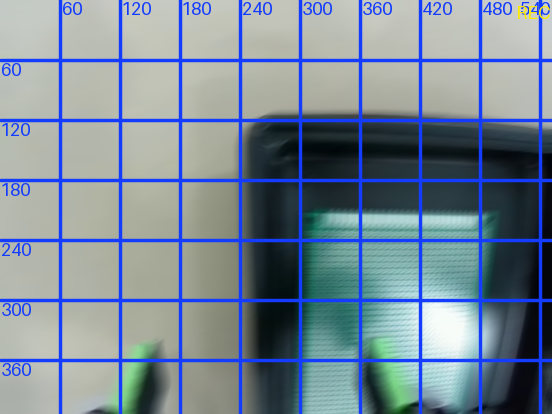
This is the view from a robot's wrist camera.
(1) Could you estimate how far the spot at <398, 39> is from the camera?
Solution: Approx. 15.0 centimeters.
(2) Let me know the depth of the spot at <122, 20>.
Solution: Approx. 14.4 centimeters.
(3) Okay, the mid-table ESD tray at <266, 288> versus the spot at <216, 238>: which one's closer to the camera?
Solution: The mid-table ESD tray at <266, 288>.
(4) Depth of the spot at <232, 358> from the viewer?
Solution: Approx. 16.6 centimeters.
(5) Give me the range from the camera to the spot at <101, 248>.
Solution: Approx. 15.7 centimeters.
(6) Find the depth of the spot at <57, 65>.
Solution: Approx. 14.5 centimeters.
